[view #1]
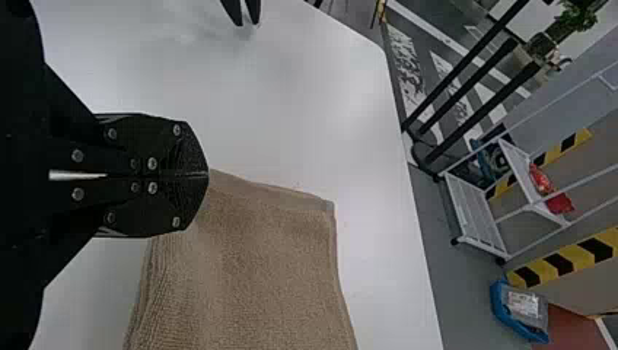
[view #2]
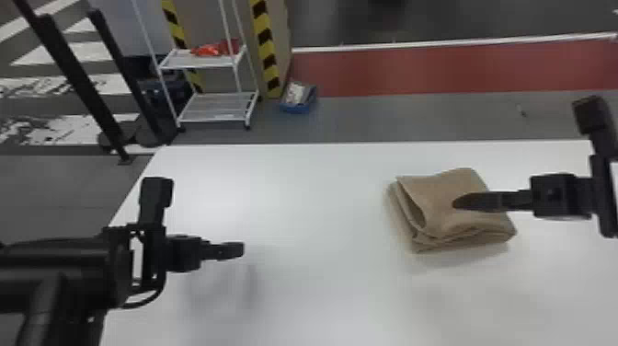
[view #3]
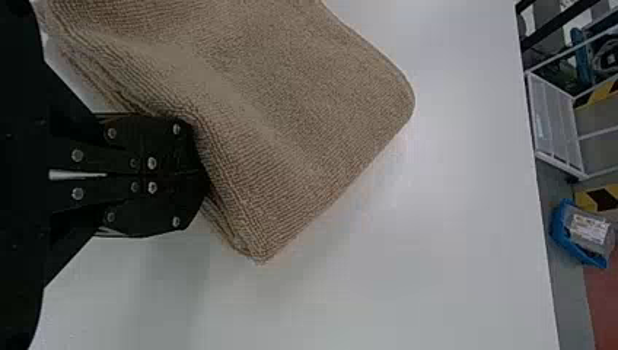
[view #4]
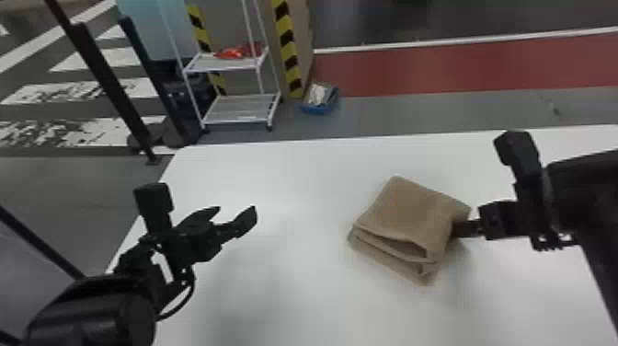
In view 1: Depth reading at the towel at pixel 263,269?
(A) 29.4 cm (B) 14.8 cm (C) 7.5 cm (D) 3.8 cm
A

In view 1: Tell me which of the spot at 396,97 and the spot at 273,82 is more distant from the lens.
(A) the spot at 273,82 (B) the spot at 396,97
B

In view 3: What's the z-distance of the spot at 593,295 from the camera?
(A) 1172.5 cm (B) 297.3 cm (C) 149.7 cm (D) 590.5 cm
C

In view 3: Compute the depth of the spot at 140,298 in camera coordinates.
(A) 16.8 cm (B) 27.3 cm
A

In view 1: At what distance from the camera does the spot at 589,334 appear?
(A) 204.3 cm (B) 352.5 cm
A

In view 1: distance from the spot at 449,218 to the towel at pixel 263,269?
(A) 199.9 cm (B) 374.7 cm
A

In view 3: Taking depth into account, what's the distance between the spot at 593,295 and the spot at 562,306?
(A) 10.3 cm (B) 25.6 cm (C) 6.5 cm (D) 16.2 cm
B

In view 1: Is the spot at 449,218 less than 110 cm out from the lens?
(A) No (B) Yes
A

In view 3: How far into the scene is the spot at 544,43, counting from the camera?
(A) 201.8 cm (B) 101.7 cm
A

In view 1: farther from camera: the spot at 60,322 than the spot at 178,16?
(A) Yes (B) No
B

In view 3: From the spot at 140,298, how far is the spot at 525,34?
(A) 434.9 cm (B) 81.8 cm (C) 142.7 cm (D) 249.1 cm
D

